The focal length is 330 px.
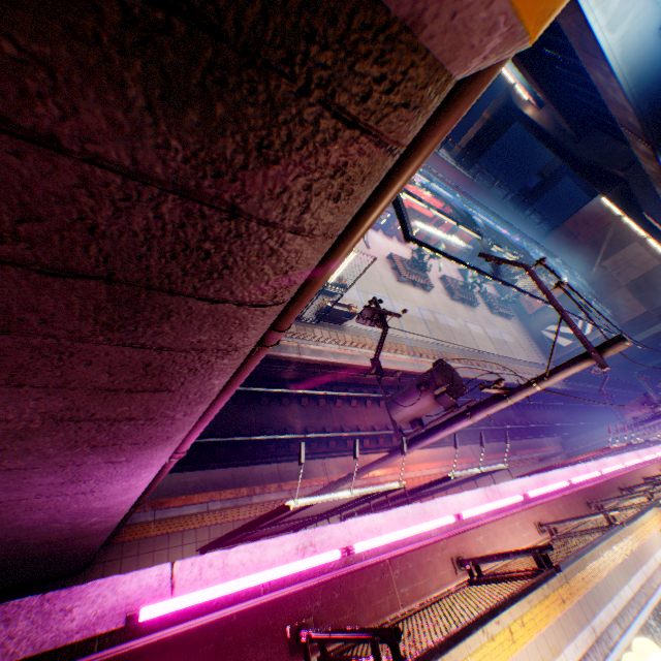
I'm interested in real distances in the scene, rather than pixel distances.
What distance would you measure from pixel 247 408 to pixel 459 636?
11767mm

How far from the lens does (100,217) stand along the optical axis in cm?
93

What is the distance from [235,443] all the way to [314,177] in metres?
12.7

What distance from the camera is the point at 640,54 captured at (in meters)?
10.6

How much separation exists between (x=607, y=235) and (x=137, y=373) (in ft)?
141

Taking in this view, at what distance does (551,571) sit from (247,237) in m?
4.59

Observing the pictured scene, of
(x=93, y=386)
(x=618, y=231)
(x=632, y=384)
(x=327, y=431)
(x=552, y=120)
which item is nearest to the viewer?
(x=93, y=386)

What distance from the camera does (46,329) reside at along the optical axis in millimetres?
1229

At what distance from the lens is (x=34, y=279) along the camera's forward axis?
3.42 ft

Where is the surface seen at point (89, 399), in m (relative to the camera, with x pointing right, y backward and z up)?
(-1.23, -1.69, -0.35)

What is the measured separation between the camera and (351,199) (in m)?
1.16

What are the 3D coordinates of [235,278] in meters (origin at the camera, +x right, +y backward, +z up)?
(-0.36, -1.25, 0.20)

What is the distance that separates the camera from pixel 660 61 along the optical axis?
1096 cm

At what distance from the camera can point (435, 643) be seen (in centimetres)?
239

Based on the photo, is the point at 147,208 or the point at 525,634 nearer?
the point at 147,208

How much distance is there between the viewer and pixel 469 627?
261 cm

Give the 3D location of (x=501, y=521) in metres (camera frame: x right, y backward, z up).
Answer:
(2.83, -5.46, -3.15)

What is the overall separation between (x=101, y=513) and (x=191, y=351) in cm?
342

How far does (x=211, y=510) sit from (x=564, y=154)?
36.6 meters

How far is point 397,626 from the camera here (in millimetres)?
2254

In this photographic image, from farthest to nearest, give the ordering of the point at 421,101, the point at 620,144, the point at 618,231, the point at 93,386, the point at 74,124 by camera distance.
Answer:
1. the point at 618,231
2. the point at 620,144
3. the point at 93,386
4. the point at 421,101
5. the point at 74,124

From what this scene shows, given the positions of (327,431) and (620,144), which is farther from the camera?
(620,144)

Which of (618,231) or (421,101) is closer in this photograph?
(421,101)
